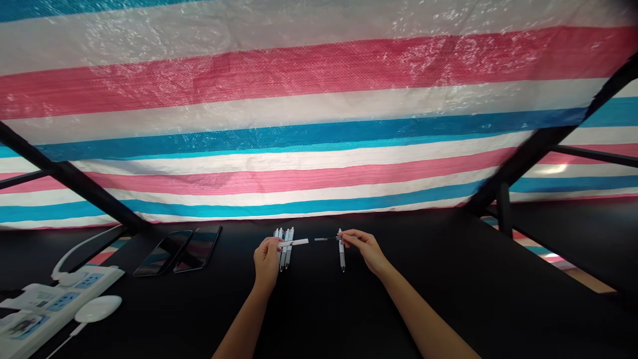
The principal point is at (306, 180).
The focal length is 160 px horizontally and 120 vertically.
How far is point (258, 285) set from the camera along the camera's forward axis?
0.965 ft

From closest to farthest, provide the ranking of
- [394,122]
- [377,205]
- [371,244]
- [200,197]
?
1. [394,122]
2. [371,244]
3. [200,197]
4. [377,205]

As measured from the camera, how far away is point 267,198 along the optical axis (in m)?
0.405

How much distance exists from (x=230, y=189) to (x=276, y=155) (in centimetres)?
16.3

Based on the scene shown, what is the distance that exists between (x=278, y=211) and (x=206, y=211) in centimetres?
21.2

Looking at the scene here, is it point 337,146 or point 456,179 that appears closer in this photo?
point 337,146

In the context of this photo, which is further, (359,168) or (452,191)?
(452,191)

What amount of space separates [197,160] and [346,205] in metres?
0.411

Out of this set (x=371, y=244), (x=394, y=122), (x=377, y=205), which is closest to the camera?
(x=394, y=122)

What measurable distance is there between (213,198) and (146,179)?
154 mm

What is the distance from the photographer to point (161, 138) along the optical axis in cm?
30.4

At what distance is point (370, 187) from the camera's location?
407 millimetres

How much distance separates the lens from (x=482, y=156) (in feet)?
1.289

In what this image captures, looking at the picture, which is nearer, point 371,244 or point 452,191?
point 371,244

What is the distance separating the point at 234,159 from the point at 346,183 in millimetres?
272

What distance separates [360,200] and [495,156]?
377 millimetres

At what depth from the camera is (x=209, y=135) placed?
0.296 meters

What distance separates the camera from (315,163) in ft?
1.121

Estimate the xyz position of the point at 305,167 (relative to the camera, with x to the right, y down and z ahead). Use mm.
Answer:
(-3, -37, 349)

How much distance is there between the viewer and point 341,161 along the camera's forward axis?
1.119 ft

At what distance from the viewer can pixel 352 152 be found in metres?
0.330

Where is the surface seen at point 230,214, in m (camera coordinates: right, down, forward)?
(-0.232, 0.140, 0.478)

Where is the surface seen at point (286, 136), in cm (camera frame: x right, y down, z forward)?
(-3.7, -10.8, 29.2)
